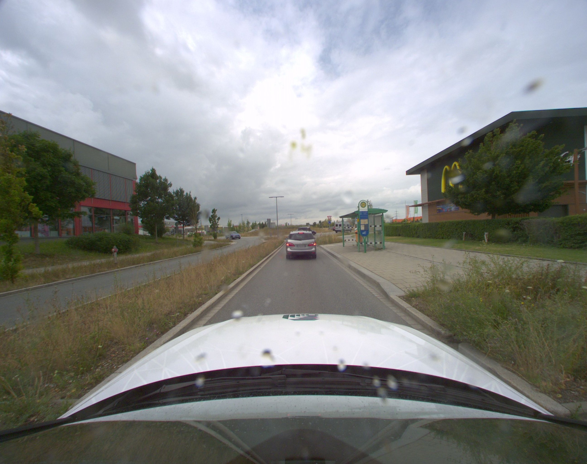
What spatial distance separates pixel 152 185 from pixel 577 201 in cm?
4073

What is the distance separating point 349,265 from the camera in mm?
9034

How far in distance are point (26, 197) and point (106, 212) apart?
30.9 metres

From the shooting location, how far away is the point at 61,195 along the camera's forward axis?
14983 mm

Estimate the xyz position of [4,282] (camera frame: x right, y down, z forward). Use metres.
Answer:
(-10.32, 1.78, 7.73)

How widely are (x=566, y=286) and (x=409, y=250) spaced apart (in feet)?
27.1

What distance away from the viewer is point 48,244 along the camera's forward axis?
1876 cm

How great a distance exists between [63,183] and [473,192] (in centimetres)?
2537

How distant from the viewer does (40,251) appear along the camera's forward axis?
14.9 m

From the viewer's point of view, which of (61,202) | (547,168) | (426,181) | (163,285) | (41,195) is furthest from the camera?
(426,181)

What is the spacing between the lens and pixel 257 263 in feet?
33.9

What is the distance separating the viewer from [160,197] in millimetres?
26872

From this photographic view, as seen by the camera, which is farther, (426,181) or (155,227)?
(426,181)

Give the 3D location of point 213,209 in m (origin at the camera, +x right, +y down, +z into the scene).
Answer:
(-15.91, -3.91, 41.58)

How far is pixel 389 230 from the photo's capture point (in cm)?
2816

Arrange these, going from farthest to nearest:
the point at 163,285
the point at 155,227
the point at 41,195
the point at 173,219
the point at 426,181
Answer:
the point at 173,219, the point at 426,181, the point at 155,227, the point at 41,195, the point at 163,285

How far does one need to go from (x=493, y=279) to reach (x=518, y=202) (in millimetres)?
11084

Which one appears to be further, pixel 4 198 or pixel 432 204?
pixel 432 204

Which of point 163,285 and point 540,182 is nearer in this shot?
point 163,285

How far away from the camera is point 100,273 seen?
397 inches

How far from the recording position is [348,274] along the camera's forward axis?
25.4ft

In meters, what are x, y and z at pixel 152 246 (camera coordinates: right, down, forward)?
(-16.37, 1.71, 24.84)

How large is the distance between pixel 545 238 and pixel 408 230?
1278cm
